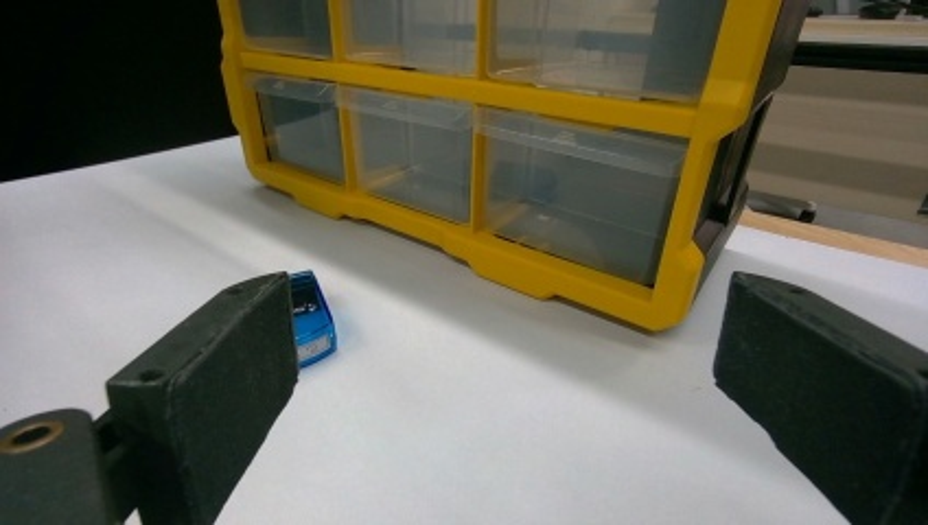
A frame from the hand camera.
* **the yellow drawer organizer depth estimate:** 23.3 cm
